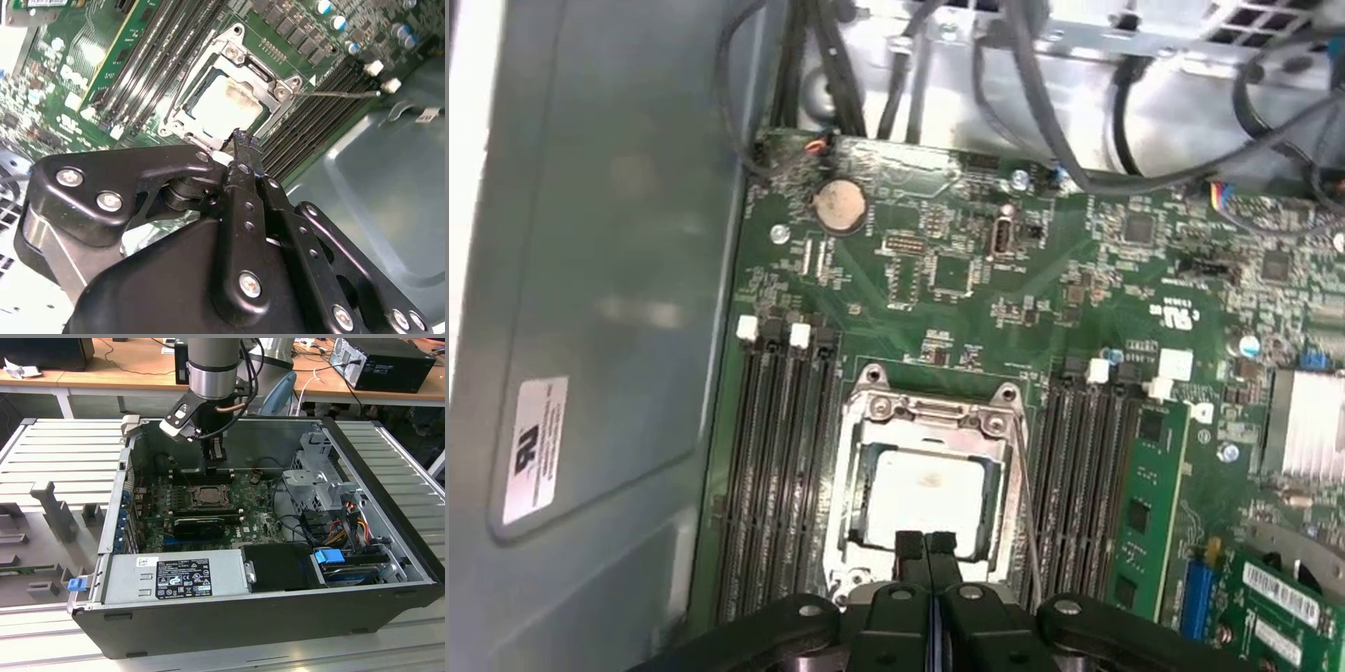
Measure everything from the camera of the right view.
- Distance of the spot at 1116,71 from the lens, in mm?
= 239
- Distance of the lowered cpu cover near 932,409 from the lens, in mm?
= 222
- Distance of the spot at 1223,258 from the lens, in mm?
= 226
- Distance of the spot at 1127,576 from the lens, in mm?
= 210
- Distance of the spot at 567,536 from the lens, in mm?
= 136
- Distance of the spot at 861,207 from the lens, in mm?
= 222
